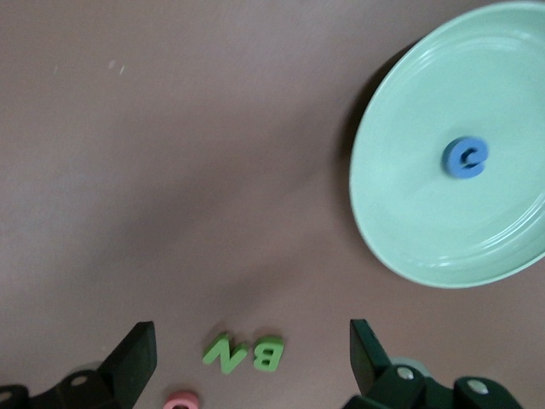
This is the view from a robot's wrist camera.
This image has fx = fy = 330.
Operator: In the image, is the green letter at <269, 347> up or down from the mint green plate at <444, 230>?
Robot: down
Operator: If the robot picked up the green letter at <269, 347>, would it need to carry it left or right to reach the mint green plate at <444, 230>?
Robot: right
Operator: Is the width of the green letter at <269, 347> under 55 millimeters? Return a boolean.
Robot: True
